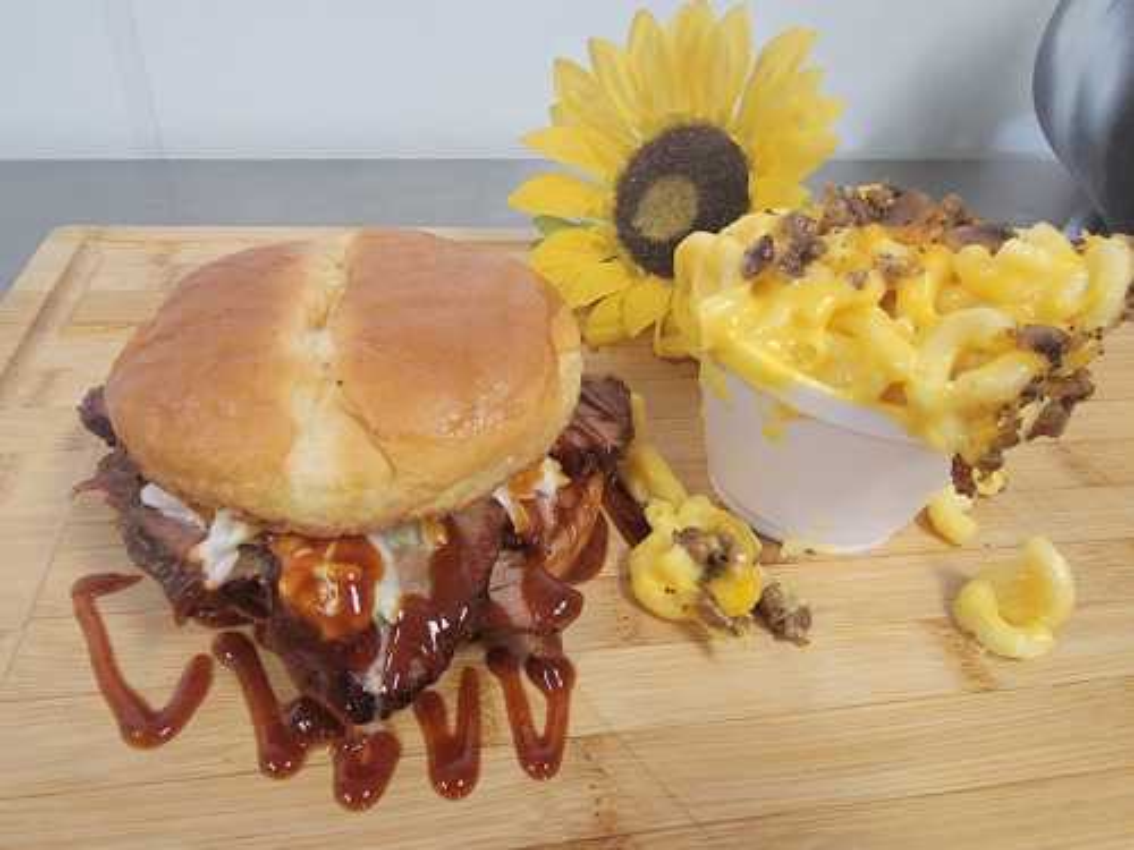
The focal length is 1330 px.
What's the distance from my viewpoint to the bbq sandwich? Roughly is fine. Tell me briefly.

It's 30cm away.

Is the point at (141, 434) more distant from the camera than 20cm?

yes

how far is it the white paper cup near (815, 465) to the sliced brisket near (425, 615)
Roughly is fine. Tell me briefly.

Roughly 11cm.

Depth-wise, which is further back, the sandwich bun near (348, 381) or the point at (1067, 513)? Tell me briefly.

The farther one is the point at (1067, 513).

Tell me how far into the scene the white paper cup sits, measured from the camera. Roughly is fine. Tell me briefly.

It's 34cm away.

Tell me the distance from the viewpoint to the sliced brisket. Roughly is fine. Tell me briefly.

The depth is 31cm.

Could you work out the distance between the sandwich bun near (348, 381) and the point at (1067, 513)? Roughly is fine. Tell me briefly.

Best guess: 22cm.

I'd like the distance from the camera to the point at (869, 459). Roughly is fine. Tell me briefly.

I'd say 33cm.

